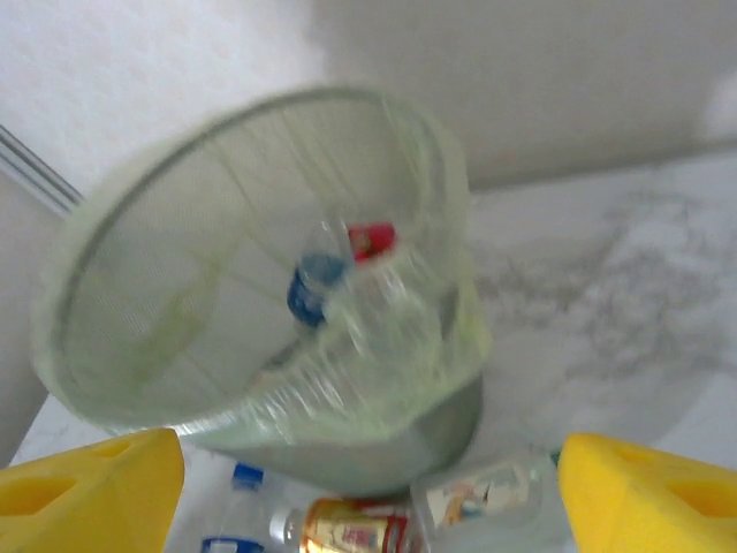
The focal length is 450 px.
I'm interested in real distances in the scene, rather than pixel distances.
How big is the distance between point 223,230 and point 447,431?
0.846 feet

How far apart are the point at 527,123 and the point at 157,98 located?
483mm

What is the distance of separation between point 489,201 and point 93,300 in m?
0.462

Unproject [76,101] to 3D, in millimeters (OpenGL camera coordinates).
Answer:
(-407, 249, -626)

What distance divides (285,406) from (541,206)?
0.467 metres

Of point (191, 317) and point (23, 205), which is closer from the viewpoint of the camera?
point (191, 317)

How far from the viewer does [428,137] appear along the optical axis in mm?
254

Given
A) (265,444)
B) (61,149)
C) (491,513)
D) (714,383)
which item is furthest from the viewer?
(61,149)

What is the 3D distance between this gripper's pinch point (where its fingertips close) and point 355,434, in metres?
0.141

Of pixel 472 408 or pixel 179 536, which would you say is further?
pixel 179 536

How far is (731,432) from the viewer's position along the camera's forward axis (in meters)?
0.358

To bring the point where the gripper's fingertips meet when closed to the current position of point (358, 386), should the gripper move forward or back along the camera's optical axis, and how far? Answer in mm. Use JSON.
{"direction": "forward", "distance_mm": 96}

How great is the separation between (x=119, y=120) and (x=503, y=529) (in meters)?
0.688

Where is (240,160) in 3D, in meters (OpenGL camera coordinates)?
(-0.107, 0.100, -0.378)

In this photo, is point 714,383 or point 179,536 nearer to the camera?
point 714,383

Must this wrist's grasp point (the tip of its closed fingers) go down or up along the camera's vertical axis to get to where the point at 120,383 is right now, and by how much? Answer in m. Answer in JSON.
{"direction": "down", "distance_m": 0.030}

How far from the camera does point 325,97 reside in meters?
0.335

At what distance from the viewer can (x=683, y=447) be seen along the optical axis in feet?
1.192

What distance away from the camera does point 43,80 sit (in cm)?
60.3

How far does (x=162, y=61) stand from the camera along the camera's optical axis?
21.68 inches

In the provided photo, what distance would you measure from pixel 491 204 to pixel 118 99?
20.53 inches

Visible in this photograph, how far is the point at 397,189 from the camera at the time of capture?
0.356m

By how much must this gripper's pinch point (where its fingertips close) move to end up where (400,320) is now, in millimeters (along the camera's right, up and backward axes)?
(13, 19, -100)

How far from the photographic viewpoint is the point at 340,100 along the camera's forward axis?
32.9cm

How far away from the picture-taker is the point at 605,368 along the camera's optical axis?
1.380 ft

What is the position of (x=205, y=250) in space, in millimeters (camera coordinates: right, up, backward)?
(-144, 26, -402)

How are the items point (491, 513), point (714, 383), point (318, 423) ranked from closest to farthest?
point (318, 423)
point (491, 513)
point (714, 383)
